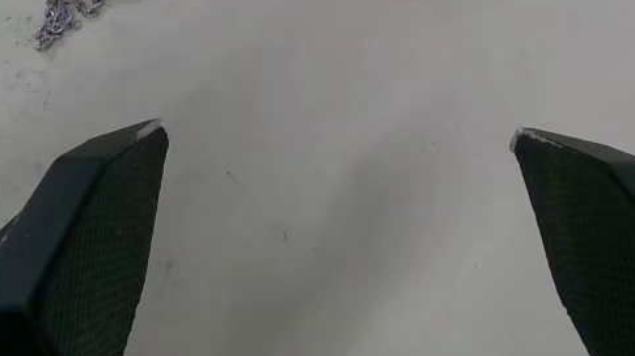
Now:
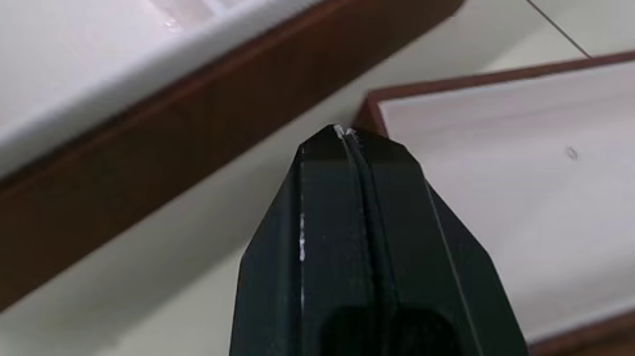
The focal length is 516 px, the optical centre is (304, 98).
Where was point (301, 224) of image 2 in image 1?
on the gripper
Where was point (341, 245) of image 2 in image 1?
on the gripper
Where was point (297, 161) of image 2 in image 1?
on the gripper
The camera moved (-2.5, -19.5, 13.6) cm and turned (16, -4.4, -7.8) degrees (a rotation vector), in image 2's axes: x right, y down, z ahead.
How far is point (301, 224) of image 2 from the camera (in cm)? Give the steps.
Same point in image 1: it moves with the camera, so can't triangulate
Depth by eye ≈ 6.4 cm
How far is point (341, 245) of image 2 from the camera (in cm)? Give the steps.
Same point in image 1: it moves with the camera, so can't triangulate
Depth by eye ≈ 6.2 cm
